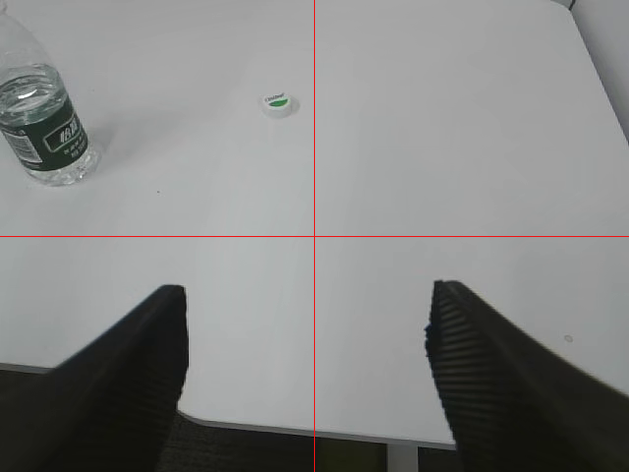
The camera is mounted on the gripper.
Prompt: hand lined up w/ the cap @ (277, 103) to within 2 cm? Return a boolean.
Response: False

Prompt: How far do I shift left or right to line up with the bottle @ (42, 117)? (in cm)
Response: Left 20.5 cm

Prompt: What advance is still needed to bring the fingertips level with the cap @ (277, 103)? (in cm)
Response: Roughly 40.8 cm

